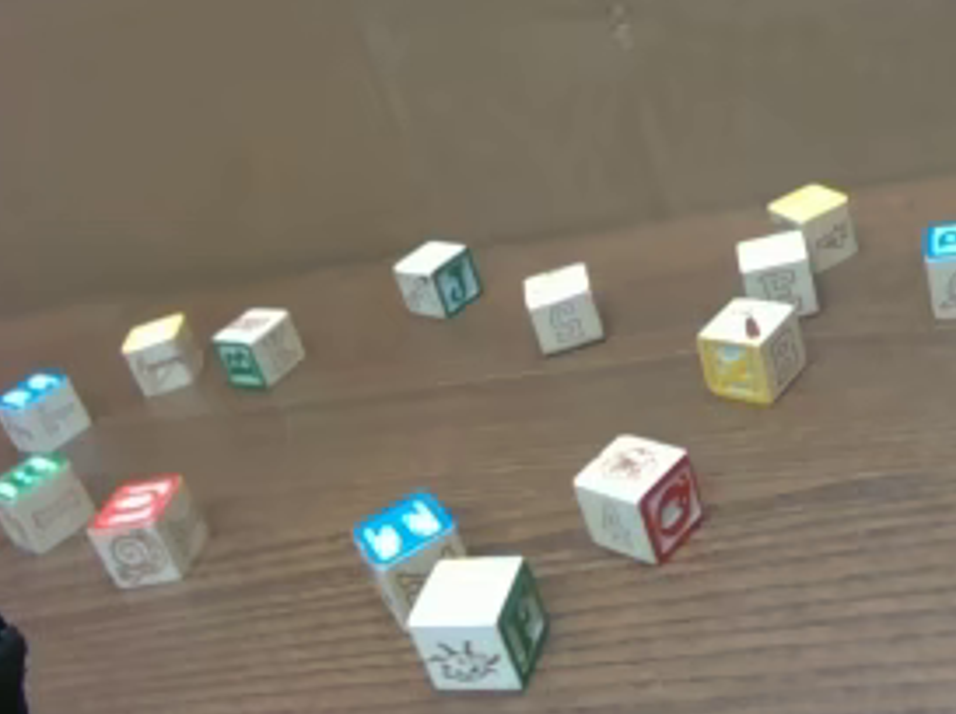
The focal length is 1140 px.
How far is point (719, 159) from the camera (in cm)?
63.9
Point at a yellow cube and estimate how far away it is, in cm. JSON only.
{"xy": [747, 344], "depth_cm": 44.9}
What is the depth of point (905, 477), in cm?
39.6
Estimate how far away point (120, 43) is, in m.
0.706
